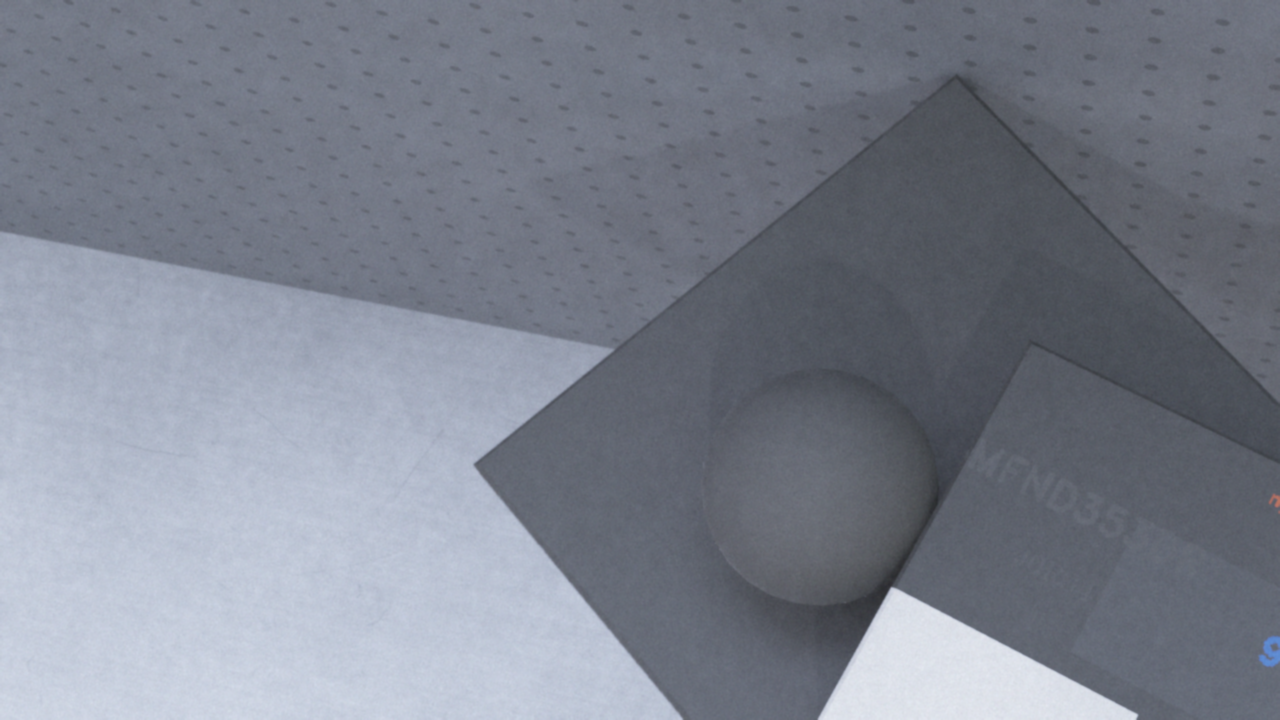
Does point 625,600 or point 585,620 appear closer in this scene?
point 625,600

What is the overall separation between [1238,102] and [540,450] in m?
0.14

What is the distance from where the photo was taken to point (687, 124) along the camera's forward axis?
54.6cm

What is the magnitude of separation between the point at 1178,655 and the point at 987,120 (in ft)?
0.37

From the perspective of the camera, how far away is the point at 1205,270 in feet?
1.81

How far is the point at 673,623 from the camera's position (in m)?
0.46

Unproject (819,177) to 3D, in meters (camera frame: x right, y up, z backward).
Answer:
(0.038, 0.038, -0.556)

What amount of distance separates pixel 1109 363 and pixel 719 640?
0.277 ft

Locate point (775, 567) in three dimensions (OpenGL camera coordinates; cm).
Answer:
(2.2, -3.4, -43.3)

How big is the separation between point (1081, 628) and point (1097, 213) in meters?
0.14

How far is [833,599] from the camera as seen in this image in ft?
1.44

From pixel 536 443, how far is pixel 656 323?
31mm

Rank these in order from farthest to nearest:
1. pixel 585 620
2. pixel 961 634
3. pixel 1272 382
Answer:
1. pixel 585 620
2. pixel 1272 382
3. pixel 961 634

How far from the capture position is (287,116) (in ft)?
1.97

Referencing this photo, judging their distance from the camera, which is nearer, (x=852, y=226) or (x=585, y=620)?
(x=852, y=226)

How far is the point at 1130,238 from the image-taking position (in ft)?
1.79

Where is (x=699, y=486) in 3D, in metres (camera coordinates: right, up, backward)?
(0.011, -0.022, -0.469)

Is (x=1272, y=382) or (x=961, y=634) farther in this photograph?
(x=1272, y=382)

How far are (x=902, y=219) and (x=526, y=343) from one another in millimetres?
244

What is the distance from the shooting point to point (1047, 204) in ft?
1.57

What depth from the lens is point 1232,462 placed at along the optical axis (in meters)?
0.43

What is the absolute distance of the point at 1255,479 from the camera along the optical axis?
1.405 feet

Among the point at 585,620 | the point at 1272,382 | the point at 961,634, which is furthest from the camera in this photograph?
the point at 585,620
